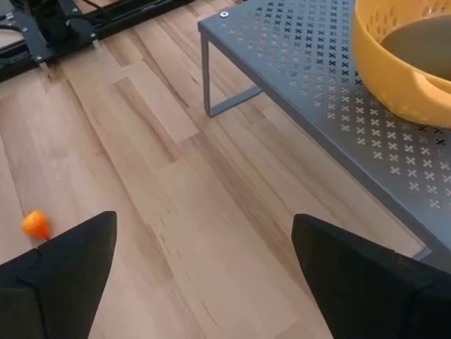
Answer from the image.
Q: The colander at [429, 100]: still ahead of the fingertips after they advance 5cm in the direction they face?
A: Yes
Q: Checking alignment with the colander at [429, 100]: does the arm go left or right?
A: right
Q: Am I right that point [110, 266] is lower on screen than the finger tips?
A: Yes
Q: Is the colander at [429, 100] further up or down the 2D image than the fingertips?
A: Up
